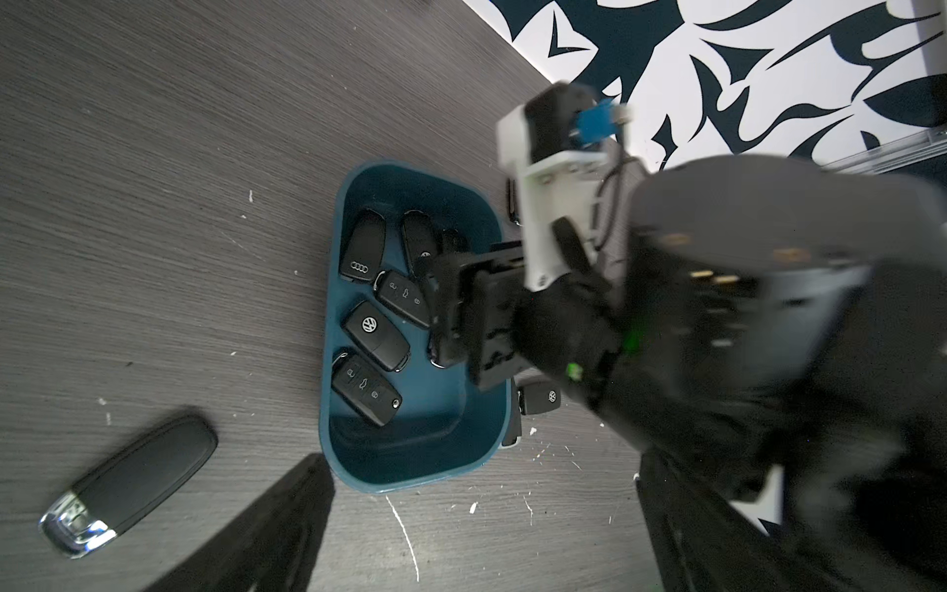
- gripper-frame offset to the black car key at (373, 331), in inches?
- left 3.8in, down 3.1in and forward 7.2in
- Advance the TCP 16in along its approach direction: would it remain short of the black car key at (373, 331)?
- no
